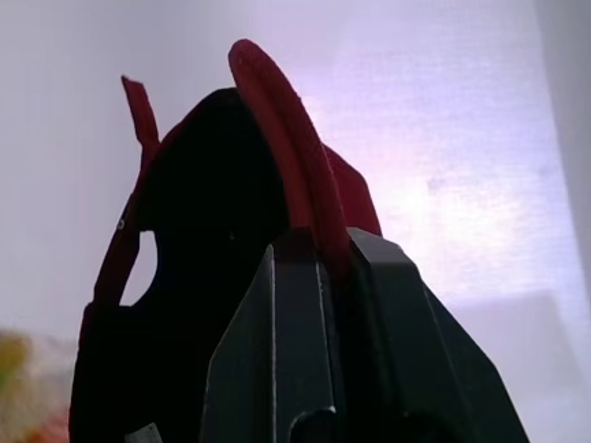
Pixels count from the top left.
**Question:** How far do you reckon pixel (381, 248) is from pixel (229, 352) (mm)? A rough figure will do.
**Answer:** 30 mm

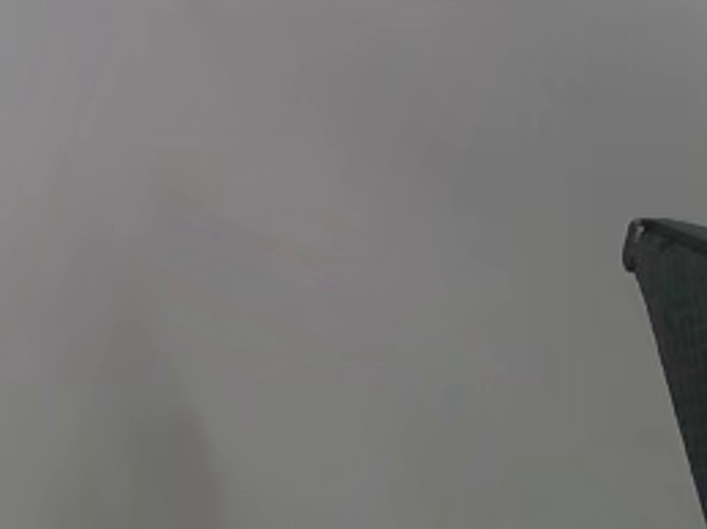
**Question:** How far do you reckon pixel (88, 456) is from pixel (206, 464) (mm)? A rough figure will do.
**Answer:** 16 mm

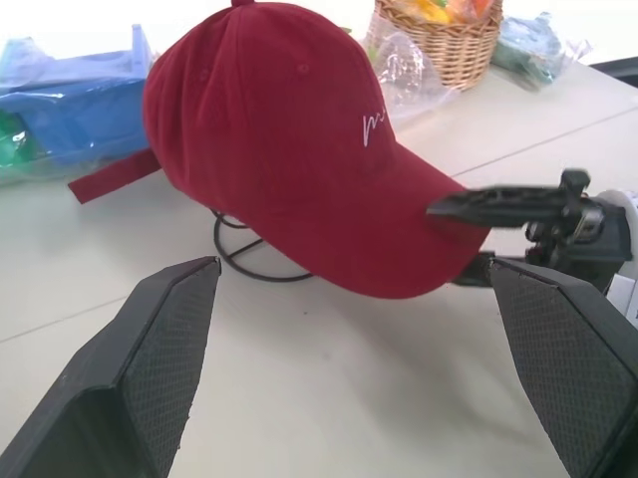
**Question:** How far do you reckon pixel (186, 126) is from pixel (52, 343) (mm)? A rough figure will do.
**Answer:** 196 mm

